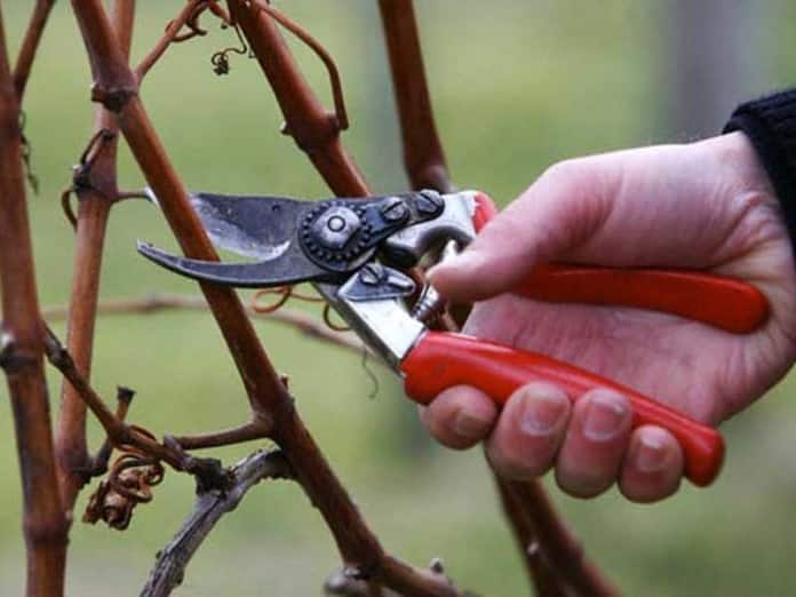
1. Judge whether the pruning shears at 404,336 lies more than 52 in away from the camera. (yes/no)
No.
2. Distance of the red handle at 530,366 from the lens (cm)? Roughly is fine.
102 cm.
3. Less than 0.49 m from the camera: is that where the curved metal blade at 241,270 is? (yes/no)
No.
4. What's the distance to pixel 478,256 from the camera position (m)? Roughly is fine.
1.00 m.
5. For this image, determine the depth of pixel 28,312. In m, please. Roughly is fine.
0.85 m.
